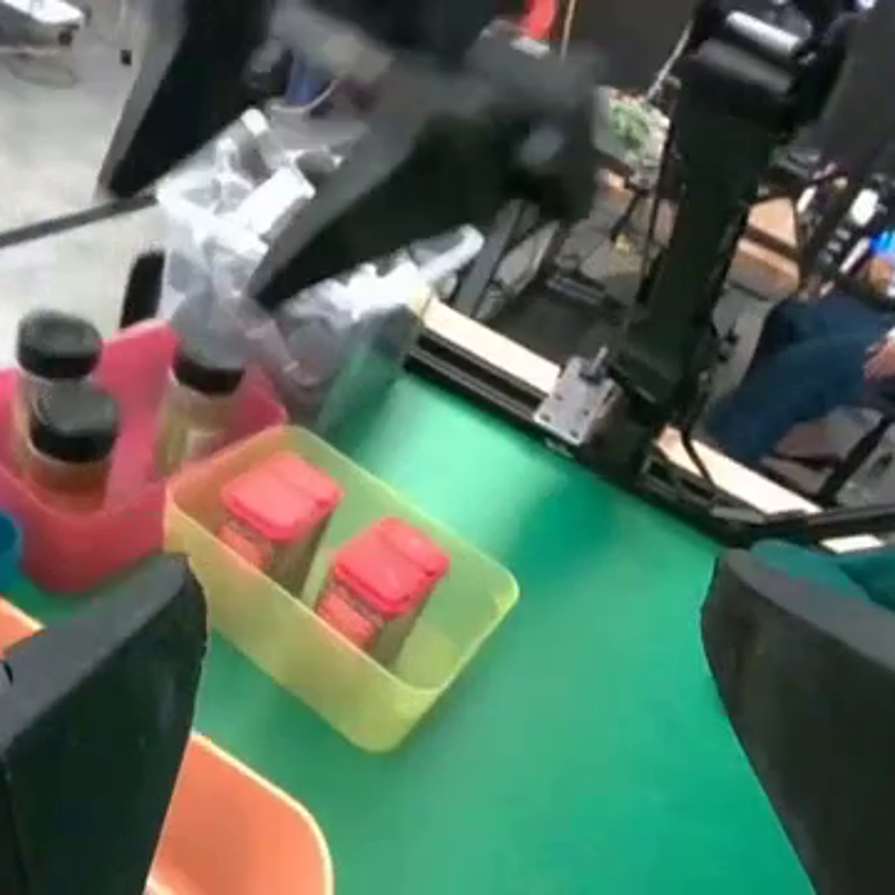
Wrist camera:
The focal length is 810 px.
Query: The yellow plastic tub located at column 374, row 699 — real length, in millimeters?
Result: About 202 mm.
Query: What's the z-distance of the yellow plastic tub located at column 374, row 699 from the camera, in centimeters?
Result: About 41.0 cm.
